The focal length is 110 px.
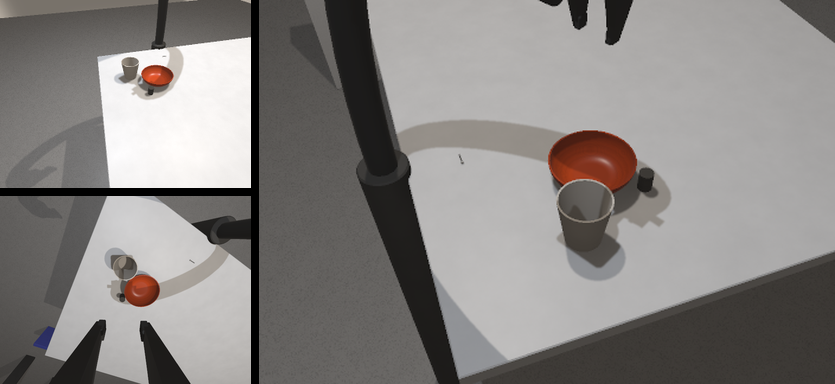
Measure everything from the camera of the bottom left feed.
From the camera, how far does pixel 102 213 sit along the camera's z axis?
0.377 meters

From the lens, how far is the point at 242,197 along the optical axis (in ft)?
3.390

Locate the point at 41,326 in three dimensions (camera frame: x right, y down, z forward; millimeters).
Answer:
(-1239, 543, 1640)

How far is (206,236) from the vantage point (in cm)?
41.3

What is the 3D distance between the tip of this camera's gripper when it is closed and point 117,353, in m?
0.670

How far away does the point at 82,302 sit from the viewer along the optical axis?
523 mm

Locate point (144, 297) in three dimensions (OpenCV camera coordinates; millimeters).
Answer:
(85, 35, 508)

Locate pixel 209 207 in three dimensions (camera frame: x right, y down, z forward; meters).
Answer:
(0.809, -0.794, 1.061)

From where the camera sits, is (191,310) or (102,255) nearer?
(102,255)

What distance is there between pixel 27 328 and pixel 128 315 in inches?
74.24

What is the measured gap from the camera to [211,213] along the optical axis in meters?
1.082

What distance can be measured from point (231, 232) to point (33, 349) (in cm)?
265.1

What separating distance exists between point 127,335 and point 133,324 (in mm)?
82

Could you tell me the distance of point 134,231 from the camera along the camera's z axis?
40.1 centimetres

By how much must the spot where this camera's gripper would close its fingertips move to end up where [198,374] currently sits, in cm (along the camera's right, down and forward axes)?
(52.3, 57.1, 67.8)

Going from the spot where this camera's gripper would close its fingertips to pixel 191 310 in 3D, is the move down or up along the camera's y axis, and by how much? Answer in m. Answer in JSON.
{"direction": "down", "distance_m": 0.064}

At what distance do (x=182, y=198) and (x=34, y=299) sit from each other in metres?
2.020

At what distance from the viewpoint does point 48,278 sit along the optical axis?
4.369 ft

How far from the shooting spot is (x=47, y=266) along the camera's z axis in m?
1.267

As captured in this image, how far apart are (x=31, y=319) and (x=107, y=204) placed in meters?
1.913

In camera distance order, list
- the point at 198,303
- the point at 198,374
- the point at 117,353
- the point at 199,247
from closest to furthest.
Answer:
the point at 199,247
the point at 198,303
the point at 117,353
the point at 198,374

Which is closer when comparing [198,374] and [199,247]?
[199,247]

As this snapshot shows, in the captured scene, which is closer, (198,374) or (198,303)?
(198,303)

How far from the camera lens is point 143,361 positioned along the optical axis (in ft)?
2.354

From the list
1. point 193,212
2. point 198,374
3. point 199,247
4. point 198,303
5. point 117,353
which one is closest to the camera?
point 199,247

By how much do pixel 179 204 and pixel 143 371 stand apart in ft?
4.763

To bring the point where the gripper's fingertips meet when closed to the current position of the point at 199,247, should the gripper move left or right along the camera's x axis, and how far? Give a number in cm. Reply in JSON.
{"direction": "right", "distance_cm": 29.1}
